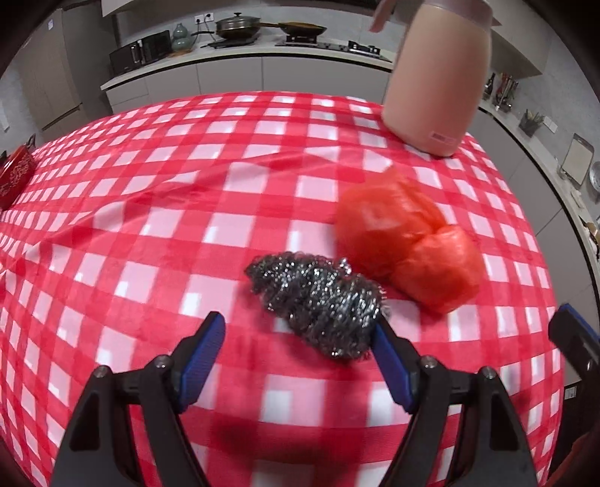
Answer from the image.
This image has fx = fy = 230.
real distance the spot at pixel (392, 295) to the spot at pixel (194, 359): 0.128 metres
farther from lens, the spot at pixel (221, 415) or the spot at pixel (392, 295): the spot at pixel (392, 295)
front-most of the spot at pixel (194, 359), the spot at pixel (244, 183): the spot at pixel (194, 359)
